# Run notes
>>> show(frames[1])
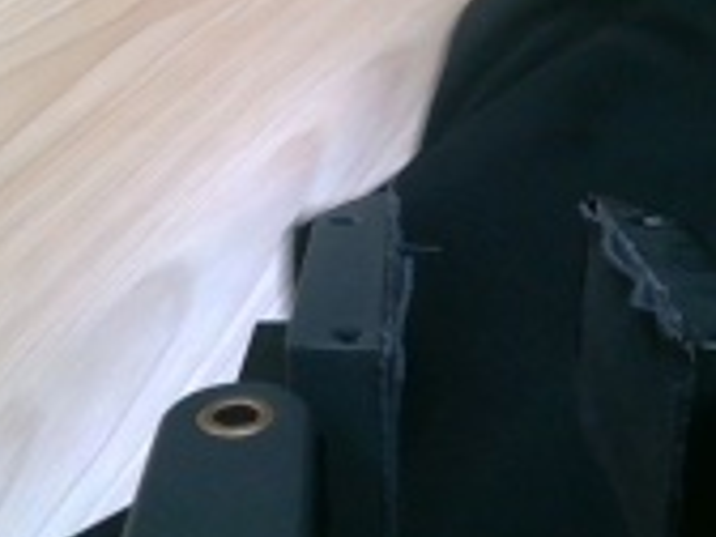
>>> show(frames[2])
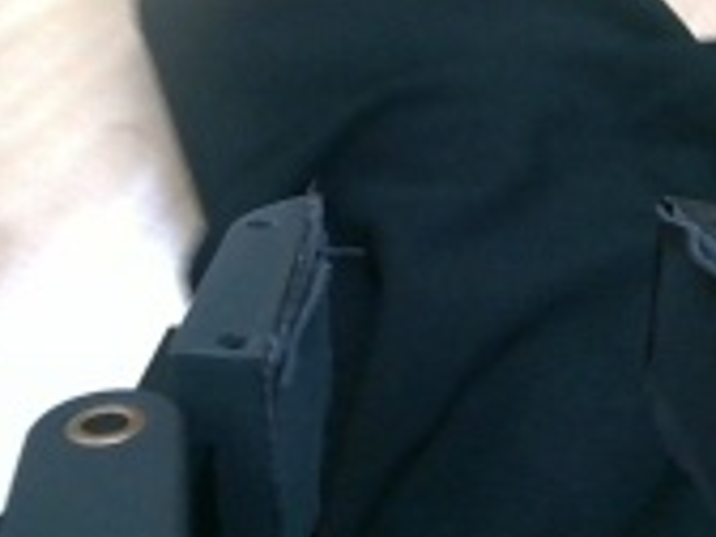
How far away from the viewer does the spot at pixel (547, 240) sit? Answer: 0.225 m
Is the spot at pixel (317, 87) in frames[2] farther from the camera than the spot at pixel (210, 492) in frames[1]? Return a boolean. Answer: true
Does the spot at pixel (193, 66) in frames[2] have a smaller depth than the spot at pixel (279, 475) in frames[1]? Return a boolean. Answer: false
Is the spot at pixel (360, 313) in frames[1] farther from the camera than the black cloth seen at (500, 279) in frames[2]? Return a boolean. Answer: false
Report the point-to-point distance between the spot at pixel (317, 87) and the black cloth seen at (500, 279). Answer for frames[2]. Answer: 0.065 m
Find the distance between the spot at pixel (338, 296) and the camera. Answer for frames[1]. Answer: 0.087 m
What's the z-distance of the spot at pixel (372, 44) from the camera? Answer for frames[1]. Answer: 0.245 m
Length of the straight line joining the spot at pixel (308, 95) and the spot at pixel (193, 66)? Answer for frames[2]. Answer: 0.030 m
